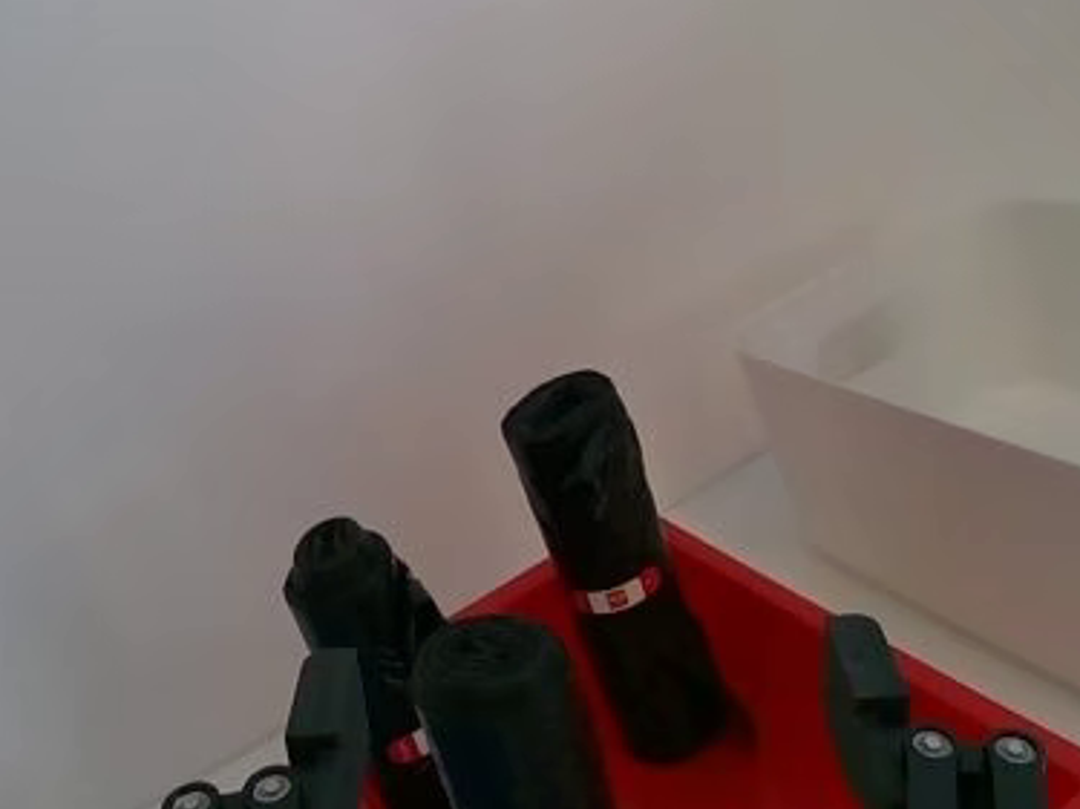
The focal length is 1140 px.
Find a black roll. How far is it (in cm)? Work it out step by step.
Pixel: (516, 764)
Endpoints: (447, 790), (595, 743)
Size in the image = √((595 - 447)² + (790 - 743)²) = 155 px
Real size ≈ 3.9 cm
Distance = focal length × real size / size in the image = 1140 × 3.9 / 155 = 28.7 cm
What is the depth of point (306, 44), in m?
0.490
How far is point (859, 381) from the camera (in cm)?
58.7
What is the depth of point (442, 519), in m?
0.560
